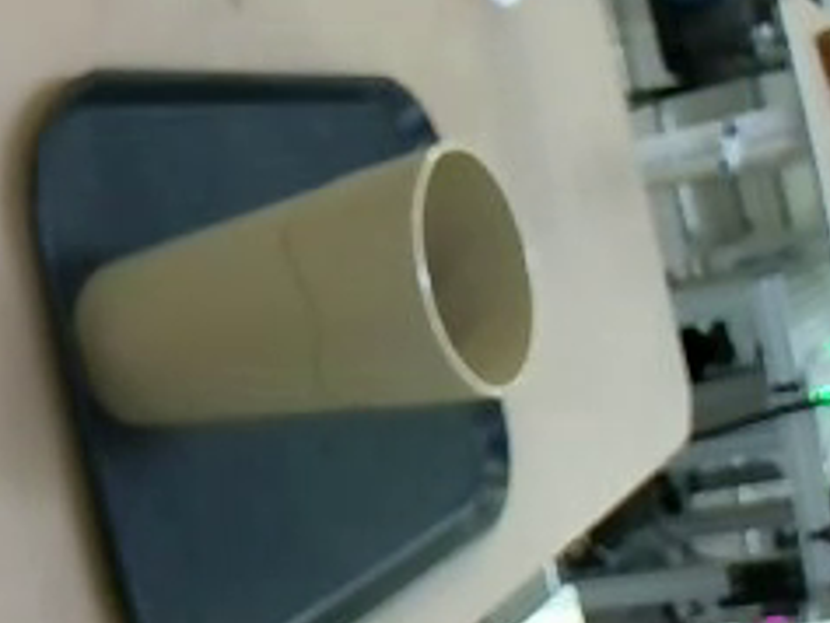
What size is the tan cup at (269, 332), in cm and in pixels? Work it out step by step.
Physical span ≈ 16.6 cm
Opposite edges: (96, 387), (524, 254)
Span in pixels = √((524 − 96)² + (387 − 254)²) = 448 px
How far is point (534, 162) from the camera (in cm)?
90.2
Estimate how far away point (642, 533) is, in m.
2.747
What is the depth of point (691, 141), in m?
2.387
